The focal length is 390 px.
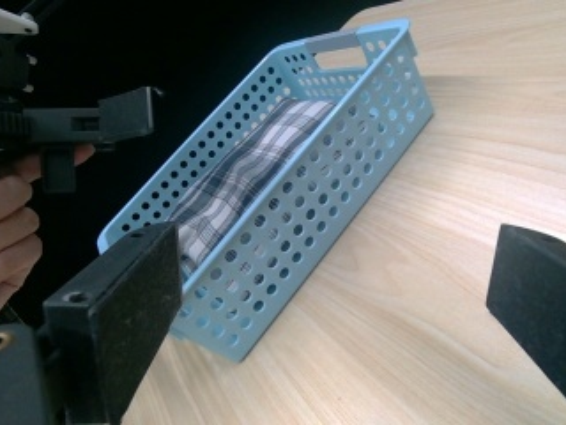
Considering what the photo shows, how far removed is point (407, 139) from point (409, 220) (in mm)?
81

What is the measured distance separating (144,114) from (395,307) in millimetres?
189

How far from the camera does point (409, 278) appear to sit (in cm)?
24.7

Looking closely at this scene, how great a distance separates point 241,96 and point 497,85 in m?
0.262

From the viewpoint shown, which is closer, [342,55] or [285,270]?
[285,270]

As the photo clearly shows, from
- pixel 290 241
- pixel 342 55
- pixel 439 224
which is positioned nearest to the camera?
pixel 439 224

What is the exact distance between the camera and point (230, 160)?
383 mm

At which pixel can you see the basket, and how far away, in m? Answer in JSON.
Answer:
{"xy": [324, 177], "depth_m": 0.280}

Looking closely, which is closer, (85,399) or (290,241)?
(85,399)

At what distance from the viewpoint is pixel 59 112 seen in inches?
9.33

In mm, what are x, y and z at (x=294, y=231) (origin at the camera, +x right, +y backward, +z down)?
(9, -286, 14)

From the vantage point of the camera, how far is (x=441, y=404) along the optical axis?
189 mm

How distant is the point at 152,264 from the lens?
75 mm

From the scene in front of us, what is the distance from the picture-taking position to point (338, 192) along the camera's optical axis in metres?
0.293

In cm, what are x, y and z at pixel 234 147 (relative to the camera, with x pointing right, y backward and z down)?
(-5.0, -40.4, -6.7)

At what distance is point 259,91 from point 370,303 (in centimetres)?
29.4

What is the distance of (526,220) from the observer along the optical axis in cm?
22.2

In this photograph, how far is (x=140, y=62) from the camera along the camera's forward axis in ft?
3.013
